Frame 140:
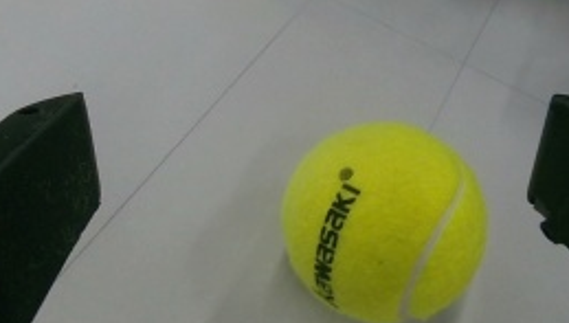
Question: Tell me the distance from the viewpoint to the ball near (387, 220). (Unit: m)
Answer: approx. 0.133 metres

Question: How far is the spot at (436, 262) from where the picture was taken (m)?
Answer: approx. 0.135 metres

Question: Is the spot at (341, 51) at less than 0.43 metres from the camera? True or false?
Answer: true

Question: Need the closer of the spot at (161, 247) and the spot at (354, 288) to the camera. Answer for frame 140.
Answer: the spot at (354, 288)

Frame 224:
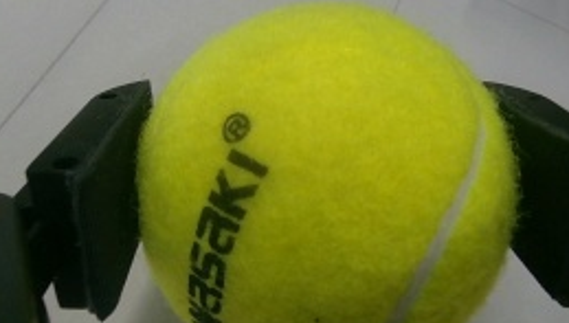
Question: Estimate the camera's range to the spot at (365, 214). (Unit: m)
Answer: approx. 0.068 metres

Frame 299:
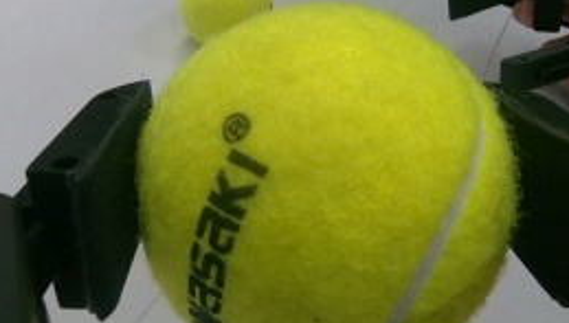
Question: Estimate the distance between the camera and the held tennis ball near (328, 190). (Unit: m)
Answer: approx. 0.070 metres

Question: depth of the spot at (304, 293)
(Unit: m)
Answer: approx. 0.072 metres

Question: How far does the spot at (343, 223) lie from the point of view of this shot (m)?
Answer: approx. 0.070 metres

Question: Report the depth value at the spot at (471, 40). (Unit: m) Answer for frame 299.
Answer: approx. 0.423 metres

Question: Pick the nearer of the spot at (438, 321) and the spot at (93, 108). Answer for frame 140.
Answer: the spot at (438, 321)

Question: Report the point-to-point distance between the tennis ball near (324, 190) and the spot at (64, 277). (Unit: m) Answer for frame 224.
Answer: approx. 0.047 metres

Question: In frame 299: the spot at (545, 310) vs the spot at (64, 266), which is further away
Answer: the spot at (545, 310)

